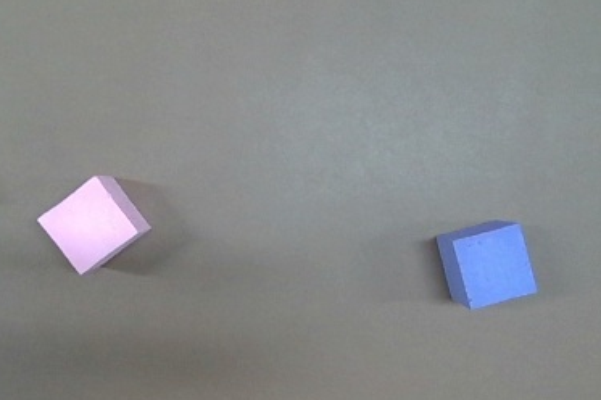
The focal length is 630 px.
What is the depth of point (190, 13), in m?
0.552
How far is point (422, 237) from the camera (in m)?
0.578
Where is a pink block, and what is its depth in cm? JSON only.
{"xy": [95, 221], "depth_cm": 51.7}
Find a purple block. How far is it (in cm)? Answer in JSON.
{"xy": [485, 257], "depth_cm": 52.0}
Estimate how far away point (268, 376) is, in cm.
59.9
